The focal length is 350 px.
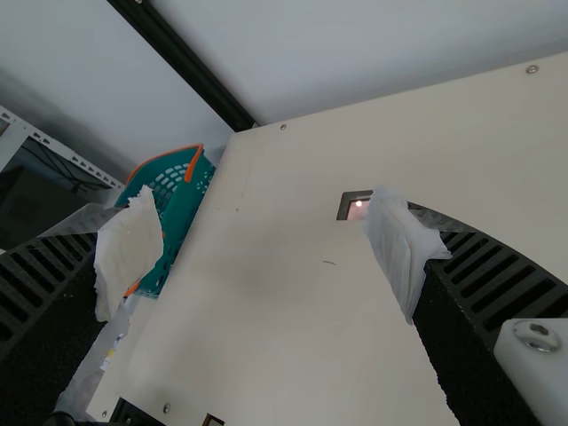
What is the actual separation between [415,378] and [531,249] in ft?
0.599

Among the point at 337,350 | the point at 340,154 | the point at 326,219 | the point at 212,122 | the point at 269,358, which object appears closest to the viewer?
the point at 337,350

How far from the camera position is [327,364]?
0.431m

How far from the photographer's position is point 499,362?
63 millimetres

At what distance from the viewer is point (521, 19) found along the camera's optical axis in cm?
47.7

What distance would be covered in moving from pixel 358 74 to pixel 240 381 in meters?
0.555

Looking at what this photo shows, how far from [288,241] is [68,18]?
0.694 metres

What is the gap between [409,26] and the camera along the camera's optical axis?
535 millimetres

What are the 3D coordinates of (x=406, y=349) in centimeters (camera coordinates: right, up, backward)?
(13.6, -15.3, -38.7)

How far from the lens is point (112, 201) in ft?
4.214

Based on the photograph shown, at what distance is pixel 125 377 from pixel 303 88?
65.6cm

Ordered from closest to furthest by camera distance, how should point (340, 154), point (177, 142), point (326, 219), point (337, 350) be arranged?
point (337, 350) < point (326, 219) < point (340, 154) < point (177, 142)

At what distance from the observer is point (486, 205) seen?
1.357ft

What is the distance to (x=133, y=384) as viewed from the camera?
2.013 ft

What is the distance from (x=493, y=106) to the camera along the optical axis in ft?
1.555

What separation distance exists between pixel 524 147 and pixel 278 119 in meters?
0.532

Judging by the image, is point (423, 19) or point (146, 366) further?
point (146, 366)

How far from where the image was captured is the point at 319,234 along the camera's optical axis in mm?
541

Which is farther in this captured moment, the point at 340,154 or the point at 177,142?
the point at 177,142

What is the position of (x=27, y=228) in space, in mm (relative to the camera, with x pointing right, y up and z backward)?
(-807, -50, -1083)

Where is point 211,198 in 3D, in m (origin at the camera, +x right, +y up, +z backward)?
(-0.161, 0.031, -0.769)

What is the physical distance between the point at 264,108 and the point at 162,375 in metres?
0.588

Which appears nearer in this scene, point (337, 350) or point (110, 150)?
point (337, 350)
